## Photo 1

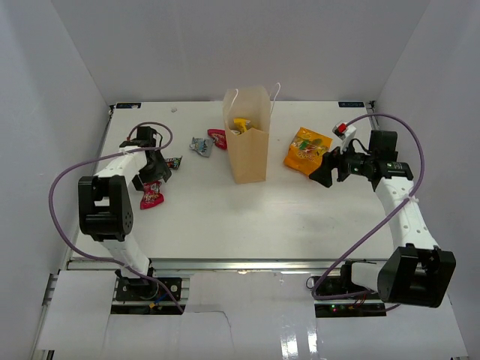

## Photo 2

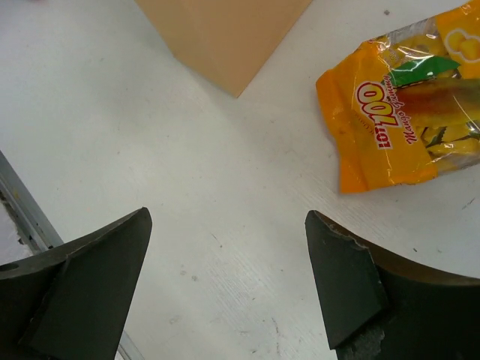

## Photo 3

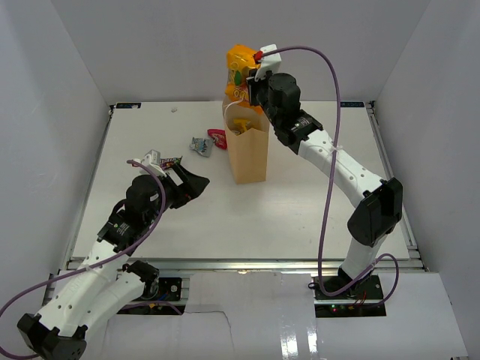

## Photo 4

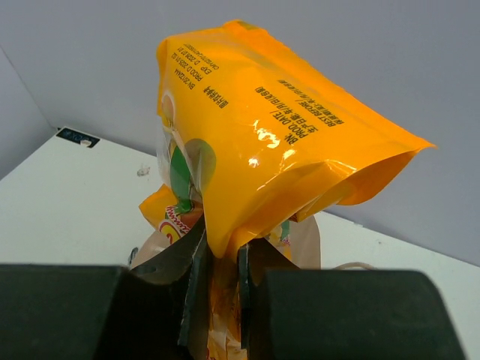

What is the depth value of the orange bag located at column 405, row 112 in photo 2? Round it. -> 10 inches
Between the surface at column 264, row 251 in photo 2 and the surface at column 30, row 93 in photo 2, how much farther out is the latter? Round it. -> 4 inches
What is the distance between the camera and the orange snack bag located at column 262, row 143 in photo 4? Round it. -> 4 inches
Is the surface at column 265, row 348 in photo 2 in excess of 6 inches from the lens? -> yes
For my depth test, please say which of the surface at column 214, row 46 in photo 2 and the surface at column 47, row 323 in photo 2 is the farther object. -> the surface at column 214, row 46 in photo 2
